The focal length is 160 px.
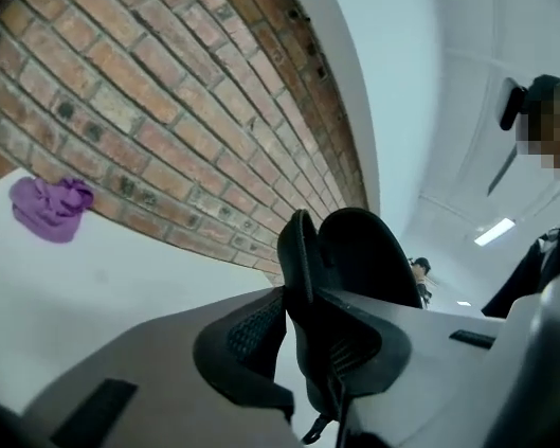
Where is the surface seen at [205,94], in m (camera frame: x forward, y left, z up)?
(0.263, 0.163, 0.268)

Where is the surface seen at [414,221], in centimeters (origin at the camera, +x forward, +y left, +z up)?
(305.3, -318.4, 0.2)

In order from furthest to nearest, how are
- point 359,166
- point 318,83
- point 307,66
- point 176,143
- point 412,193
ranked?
point 412,193, point 359,166, point 318,83, point 307,66, point 176,143

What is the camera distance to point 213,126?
311mm

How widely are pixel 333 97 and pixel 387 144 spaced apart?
0.316m

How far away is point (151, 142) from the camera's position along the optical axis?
25.5cm

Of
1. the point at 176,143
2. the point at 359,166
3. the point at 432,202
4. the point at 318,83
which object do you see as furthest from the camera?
the point at 432,202

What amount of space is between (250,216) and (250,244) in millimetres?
116

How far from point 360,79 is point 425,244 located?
4.432 metres

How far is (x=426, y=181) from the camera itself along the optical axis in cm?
223.0

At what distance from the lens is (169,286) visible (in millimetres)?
287

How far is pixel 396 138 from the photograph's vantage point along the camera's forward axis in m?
0.576

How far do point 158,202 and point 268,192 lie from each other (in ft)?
1.014

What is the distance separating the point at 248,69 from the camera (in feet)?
0.892

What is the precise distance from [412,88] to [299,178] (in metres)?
0.751

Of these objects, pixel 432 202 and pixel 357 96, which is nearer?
pixel 357 96

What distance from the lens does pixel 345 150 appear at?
0.626m

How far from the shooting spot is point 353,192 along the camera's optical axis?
85.4 centimetres

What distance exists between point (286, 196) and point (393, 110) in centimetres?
55.5

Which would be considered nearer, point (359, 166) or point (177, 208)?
point (177, 208)

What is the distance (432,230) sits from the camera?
9.158ft

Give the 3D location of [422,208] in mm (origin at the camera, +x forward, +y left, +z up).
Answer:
(2591, -2984, 290)

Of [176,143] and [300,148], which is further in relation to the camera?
[300,148]
